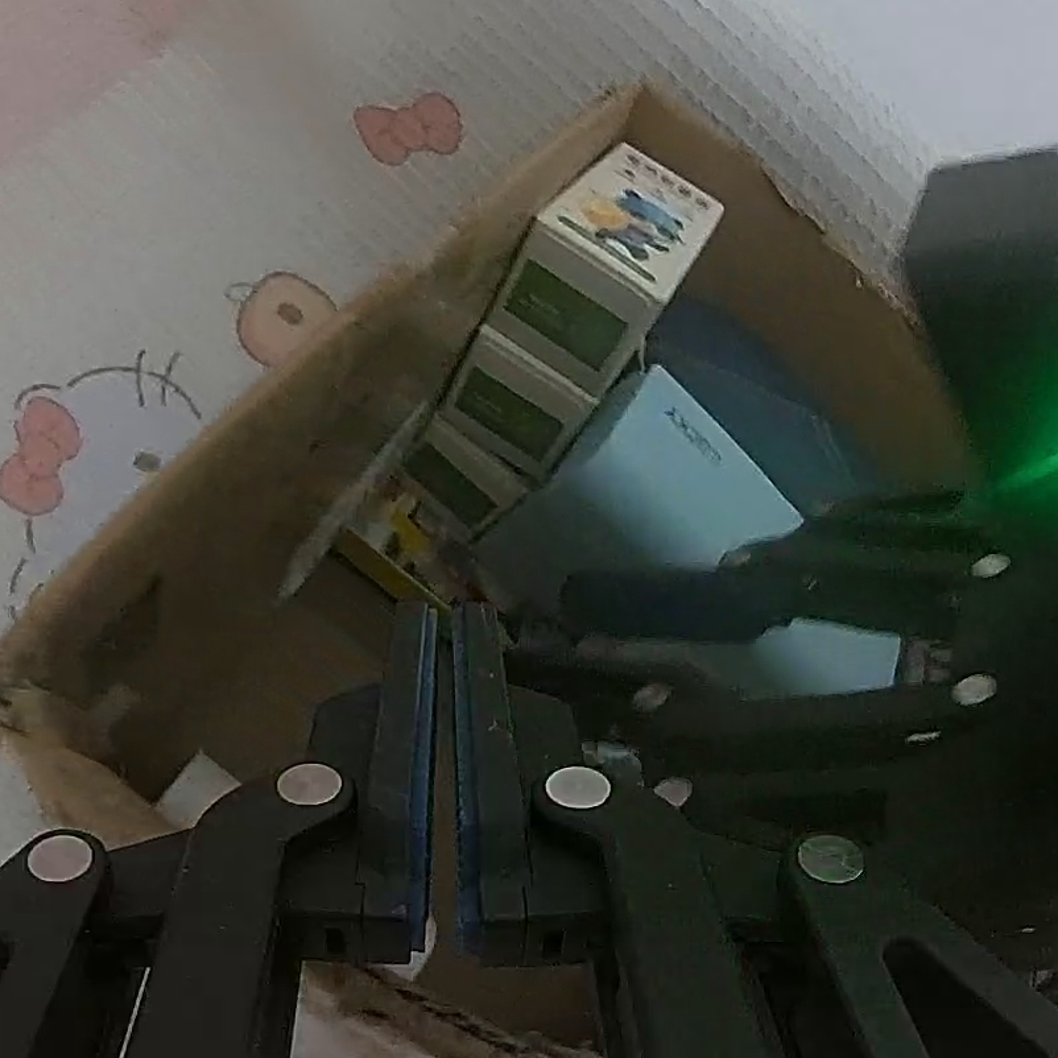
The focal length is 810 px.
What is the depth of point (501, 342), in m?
0.286
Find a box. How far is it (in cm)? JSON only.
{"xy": [604, 257], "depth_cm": 25.8}
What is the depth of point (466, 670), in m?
0.104
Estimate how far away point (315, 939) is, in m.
0.067
